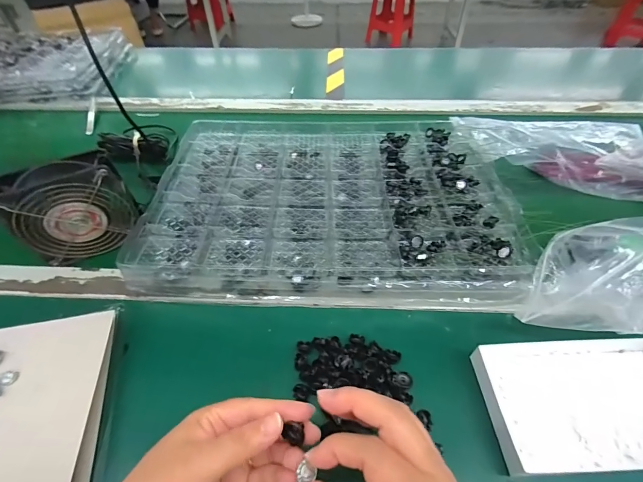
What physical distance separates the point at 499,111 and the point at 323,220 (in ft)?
1.590

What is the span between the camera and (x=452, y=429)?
28.4 centimetres

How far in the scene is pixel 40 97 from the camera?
72.3 cm

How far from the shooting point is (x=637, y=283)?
27.6 cm

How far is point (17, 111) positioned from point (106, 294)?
65.1 cm

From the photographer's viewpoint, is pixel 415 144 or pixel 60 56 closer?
pixel 415 144

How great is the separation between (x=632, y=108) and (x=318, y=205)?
691mm

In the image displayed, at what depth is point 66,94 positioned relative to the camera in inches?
28.00

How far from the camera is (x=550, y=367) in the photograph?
0.315 meters

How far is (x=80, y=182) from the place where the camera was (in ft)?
1.197

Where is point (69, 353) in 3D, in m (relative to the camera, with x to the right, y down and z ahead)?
(-0.232, 0.104, 0.305)

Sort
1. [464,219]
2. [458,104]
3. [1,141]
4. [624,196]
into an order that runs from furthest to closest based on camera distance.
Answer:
[1,141], [458,104], [624,196], [464,219]

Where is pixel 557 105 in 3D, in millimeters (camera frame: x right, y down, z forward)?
(479, -275, 673)

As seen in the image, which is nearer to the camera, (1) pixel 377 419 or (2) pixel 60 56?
(1) pixel 377 419

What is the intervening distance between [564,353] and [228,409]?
317 millimetres

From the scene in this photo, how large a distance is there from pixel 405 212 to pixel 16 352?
431 millimetres

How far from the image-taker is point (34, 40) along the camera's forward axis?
0.854 m

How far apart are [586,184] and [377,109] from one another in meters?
0.382

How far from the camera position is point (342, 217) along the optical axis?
0.417 m

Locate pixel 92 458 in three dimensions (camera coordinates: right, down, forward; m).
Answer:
(-0.185, 0.175, 0.267)

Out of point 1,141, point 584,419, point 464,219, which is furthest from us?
point 1,141

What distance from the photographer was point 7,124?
753 mm
